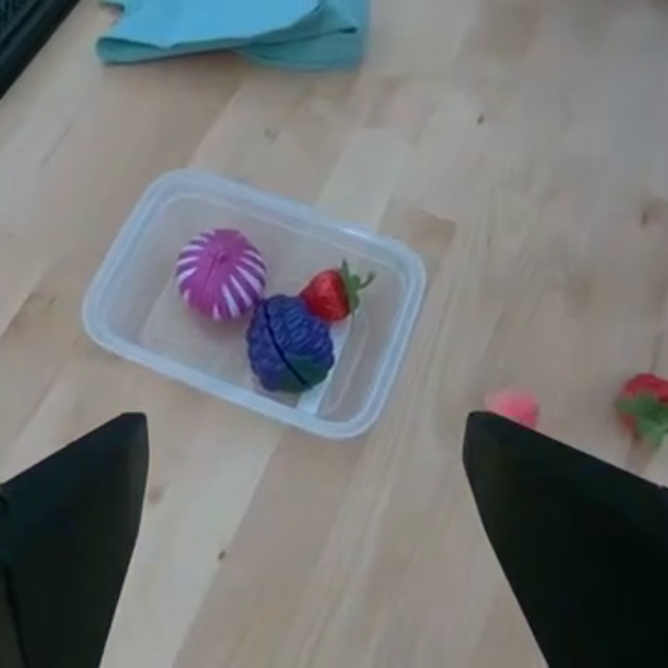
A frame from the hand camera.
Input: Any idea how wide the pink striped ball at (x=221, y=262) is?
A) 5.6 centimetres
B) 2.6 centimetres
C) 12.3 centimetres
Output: A
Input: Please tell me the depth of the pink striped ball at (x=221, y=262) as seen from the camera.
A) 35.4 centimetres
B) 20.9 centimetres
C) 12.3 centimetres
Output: A
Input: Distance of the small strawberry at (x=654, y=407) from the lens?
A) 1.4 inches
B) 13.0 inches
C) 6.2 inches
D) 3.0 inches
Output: B
